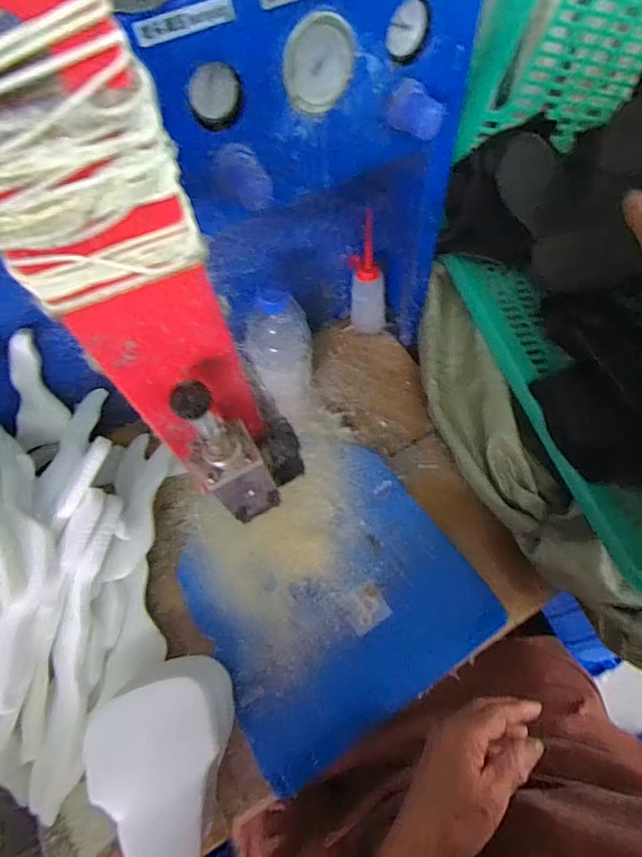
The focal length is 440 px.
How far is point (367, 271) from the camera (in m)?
0.612
